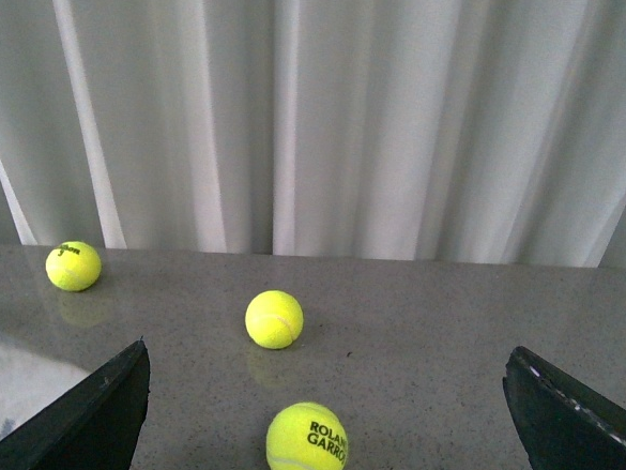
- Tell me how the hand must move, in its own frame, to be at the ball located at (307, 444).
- right 0.9 centimeters; down 22.2 centimeters; forward 14.0 centimeters
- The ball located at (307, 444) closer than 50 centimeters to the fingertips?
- yes
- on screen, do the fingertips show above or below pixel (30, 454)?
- above
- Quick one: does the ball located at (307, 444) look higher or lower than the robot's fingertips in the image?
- lower
